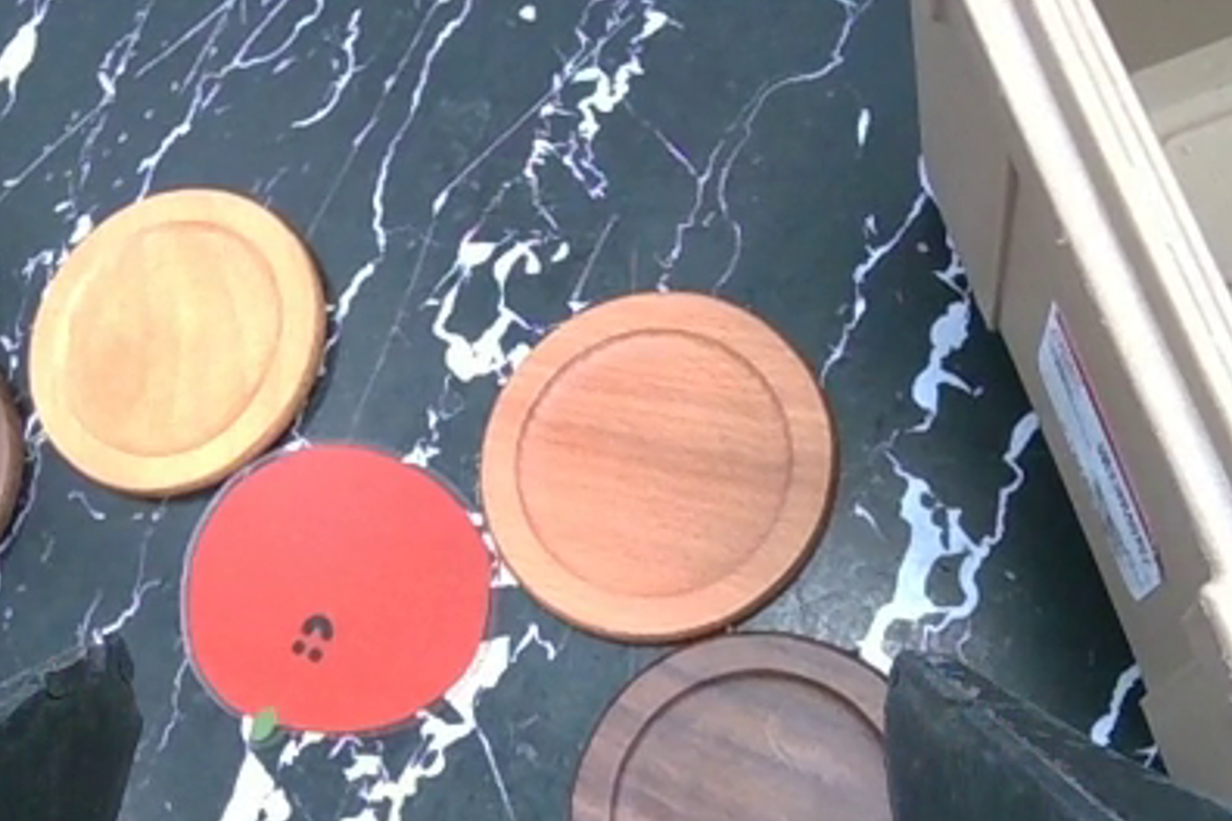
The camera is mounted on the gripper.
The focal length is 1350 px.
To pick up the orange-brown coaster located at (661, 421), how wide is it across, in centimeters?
8.8 cm
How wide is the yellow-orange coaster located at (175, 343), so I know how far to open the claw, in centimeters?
8.9 cm
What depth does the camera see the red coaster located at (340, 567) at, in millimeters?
355 mm
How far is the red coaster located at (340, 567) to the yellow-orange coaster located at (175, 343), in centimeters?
8.3 cm
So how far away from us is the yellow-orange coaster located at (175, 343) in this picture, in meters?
0.377 m
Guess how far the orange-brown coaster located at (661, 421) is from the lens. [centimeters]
34.0 cm
